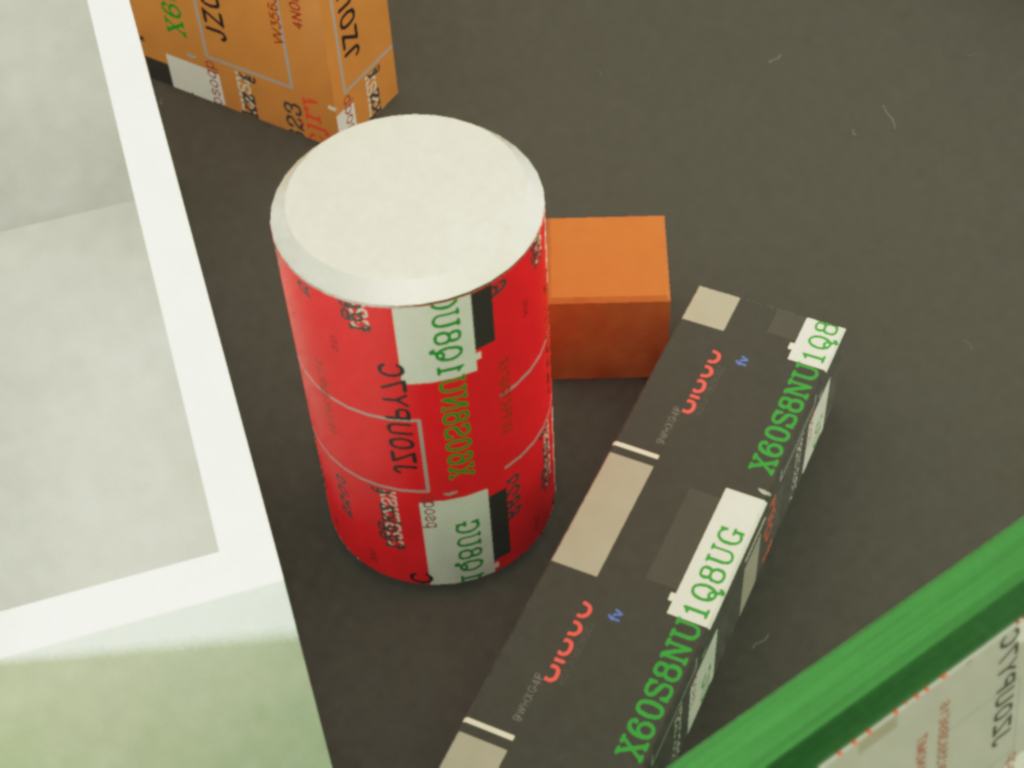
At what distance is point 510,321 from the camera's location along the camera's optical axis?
15.66 inches

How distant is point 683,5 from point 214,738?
42.1 cm

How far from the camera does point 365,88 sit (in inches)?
23.24

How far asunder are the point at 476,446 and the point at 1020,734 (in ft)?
0.65

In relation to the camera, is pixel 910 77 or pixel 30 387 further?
pixel 910 77

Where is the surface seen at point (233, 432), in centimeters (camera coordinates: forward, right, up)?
(28.7, -4.8, -0.8)

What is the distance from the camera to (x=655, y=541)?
434mm

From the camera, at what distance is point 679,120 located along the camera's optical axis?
596mm

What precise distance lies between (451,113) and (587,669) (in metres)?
0.26

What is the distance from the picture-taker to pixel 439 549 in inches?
17.77

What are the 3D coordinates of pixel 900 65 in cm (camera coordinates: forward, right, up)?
(61.1, 14.3, 11.7)

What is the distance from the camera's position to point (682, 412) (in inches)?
18.19

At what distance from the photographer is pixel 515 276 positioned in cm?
38.9

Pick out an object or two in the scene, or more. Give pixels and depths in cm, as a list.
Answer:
- cube (607, 296): 49.0 cm

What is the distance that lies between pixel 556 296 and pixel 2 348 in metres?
0.18

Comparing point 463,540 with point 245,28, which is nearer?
point 463,540

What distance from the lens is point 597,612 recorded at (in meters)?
0.42

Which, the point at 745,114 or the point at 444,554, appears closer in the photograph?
the point at 444,554
